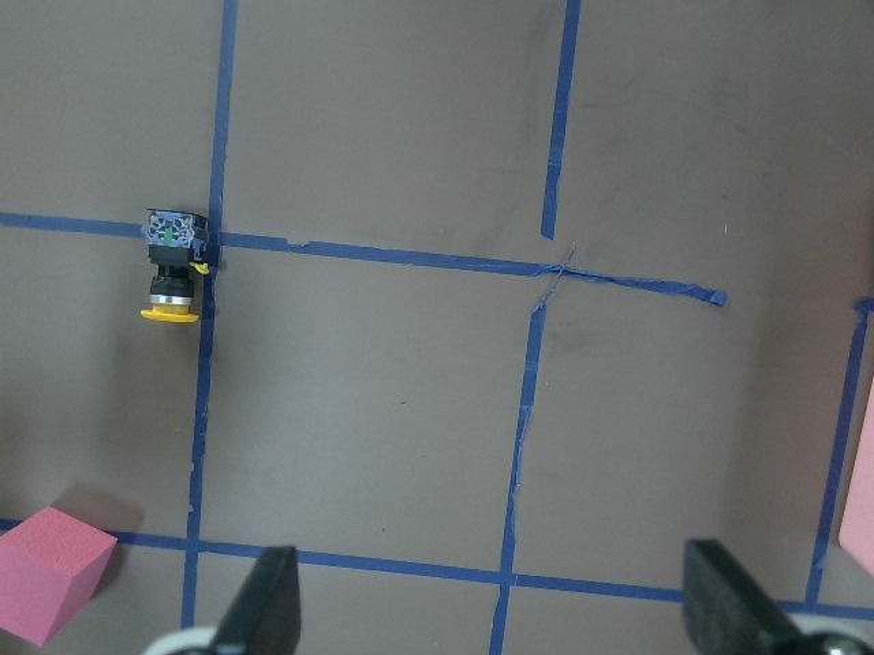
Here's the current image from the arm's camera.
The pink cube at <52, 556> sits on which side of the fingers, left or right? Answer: left
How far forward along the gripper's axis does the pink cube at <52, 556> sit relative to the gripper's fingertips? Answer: 26.5 centimetres
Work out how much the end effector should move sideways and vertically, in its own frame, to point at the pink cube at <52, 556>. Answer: left 28.5 centimetres; down 12.9 centimetres
